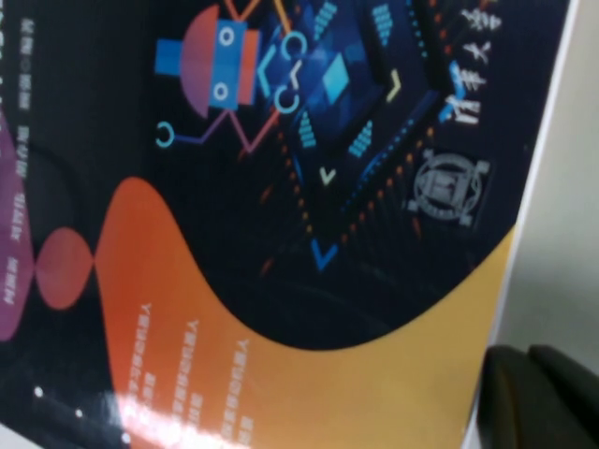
From where the picture was taken, pixel x=422, y=232 is about 130mm away.
As the crow flies, pixel x=404, y=310 to pixel x=392, y=338 is 8mm.
In this image, the depth of pixel x=576, y=422 is roughly 86mm.
The camera is separated from pixel x=404, y=310 by 134mm.
Pixel x=392, y=338 sits 136mm from the camera.
The distance from the camera to pixel x=345, y=321 comes out to 141mm.
The camera is separated from pixel x=357, y=340 by 140mm.
